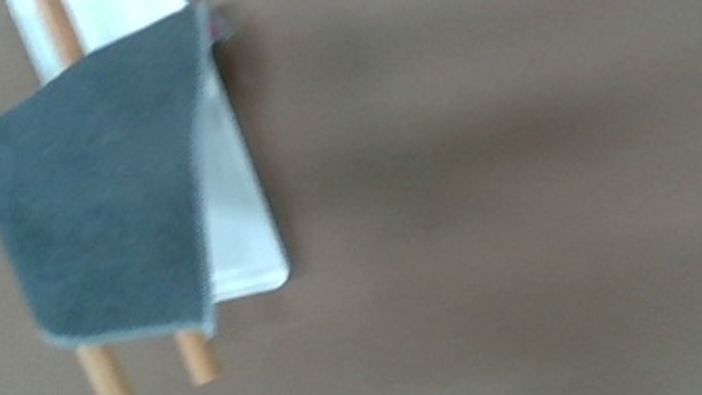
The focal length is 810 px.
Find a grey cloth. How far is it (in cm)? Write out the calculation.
Location: (82, 170)
Edge pixels: (83, 60), (118, 340)
Apparent size = √((118 − 83)² + (340 − 60)²) = 282 px
Real size ≈ 14.4 cm
Distance from the camera = focal length × real size / apparent size = 810 × 14.4 / 282 = 41.4 cm
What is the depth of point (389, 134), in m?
0.511
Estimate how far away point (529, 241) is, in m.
0.526
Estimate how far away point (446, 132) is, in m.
0.506
